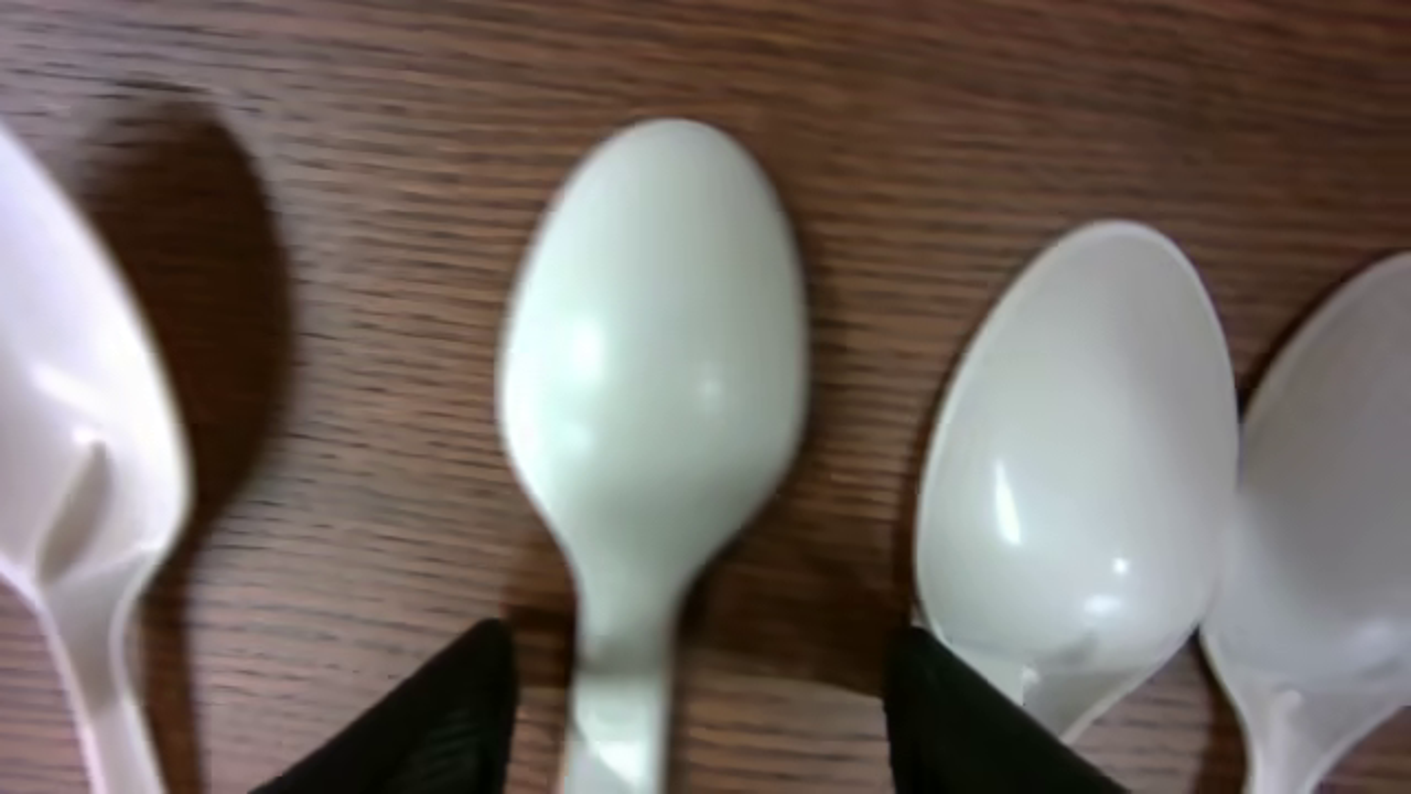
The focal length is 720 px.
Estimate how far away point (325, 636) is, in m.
0.10
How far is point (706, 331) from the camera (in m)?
0.08
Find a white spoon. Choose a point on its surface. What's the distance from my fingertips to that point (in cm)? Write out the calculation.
Where the fingertips would meet: pixel (697, 657), depth ≈ 9.5 cm
White spoon: pixel (653, 353), depth ≈ 7.7 cm
Forward = object depth - fingertip depth = 7.7 - 9.5 = -1.8 cm
Right of the fingertips ≈ -0.5 cm
Down from the fingertips ≈ -3.9 cm
Total distance = √(forward² + right² + down²) = √((-1.8)² + (-0.5)² + (-3.9)²) = 4.3 cm
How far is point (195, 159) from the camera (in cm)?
8.3
